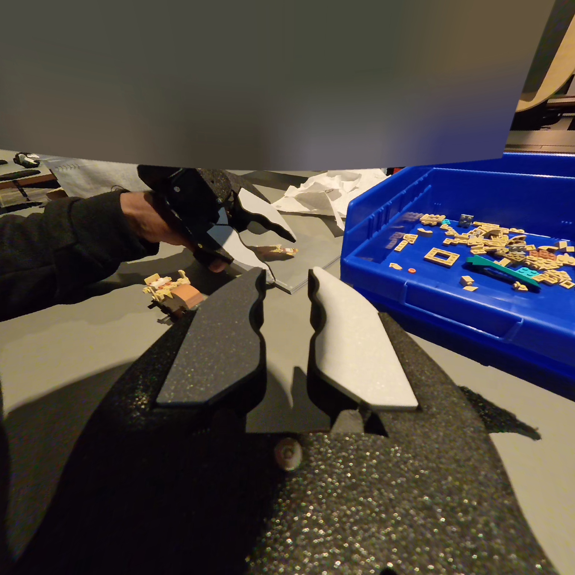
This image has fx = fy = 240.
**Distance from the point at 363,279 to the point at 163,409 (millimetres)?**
approximately 205 mm

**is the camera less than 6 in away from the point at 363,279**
no

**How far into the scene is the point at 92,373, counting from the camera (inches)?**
approximately 8.5 in

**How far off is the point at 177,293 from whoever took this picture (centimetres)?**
approximately 22.4 cm

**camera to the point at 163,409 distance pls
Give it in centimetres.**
approximately 6.1 cm

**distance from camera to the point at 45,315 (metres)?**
approximately 0.288 m

